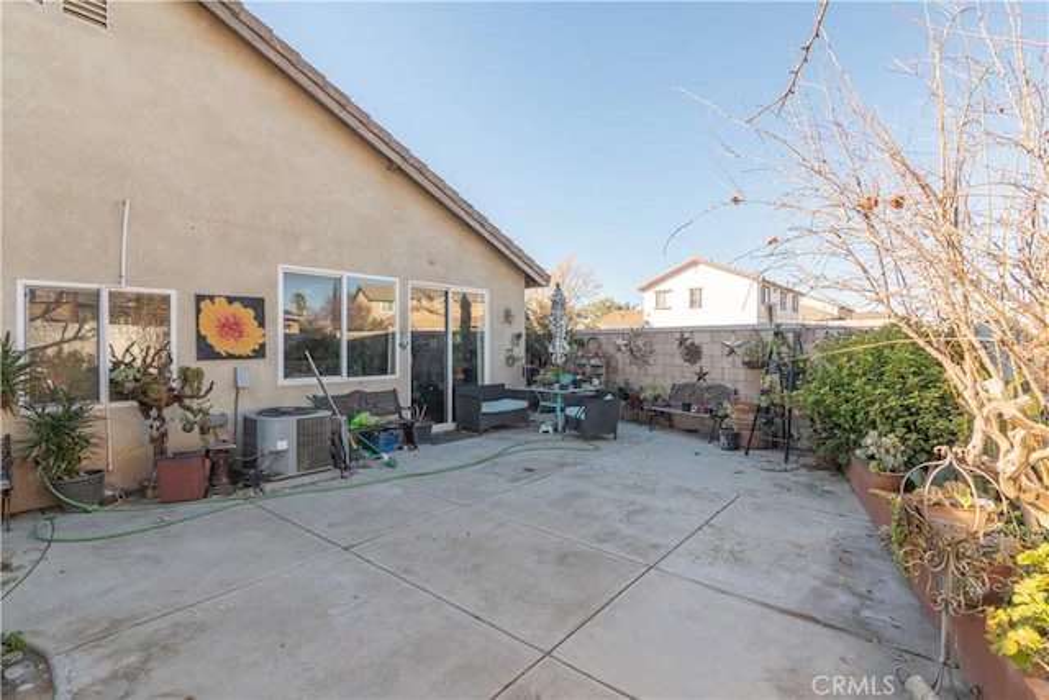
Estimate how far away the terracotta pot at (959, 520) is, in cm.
243.7
